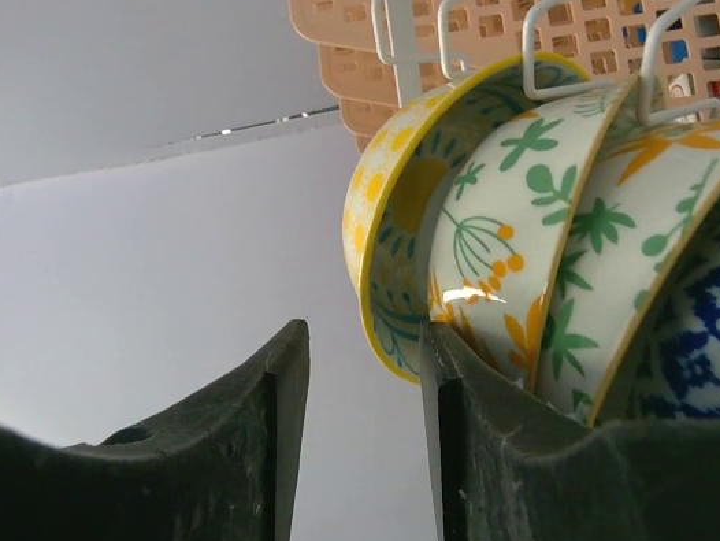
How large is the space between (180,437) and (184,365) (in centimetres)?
64.3

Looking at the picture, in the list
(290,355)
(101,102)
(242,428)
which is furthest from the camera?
(101,102)

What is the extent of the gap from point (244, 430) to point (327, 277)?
57.4 cm

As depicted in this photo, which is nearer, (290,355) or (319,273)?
(290,355)

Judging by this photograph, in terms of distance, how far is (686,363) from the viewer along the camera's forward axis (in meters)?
0.10

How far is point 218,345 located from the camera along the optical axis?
0.67 meters

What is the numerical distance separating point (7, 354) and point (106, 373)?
15.1cm

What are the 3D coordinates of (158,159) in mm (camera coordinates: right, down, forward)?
(-266, -146, 723)

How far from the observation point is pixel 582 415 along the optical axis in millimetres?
107

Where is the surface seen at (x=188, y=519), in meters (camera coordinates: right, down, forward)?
(-0.018, 0.027, 0.058)

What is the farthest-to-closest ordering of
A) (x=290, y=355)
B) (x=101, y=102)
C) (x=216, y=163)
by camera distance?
(x=216, y=163), (x=101, y=102), (x=290, y=355)

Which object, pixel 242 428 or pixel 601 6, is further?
pixel 601 6

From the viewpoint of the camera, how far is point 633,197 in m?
0.11

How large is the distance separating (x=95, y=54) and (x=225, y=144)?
0.22m

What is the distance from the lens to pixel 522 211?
0.404 feet

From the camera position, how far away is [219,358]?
671mm

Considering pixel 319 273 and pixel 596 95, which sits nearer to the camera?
pixel 596 95

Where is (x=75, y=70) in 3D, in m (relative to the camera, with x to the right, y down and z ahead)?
(-0.267, -0.188, 0.515)

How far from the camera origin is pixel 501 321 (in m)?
0.12

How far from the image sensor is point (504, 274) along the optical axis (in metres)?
0.12

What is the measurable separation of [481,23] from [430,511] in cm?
50.2

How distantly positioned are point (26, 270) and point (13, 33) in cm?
38.9

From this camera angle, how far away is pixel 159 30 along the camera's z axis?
18.44 inches
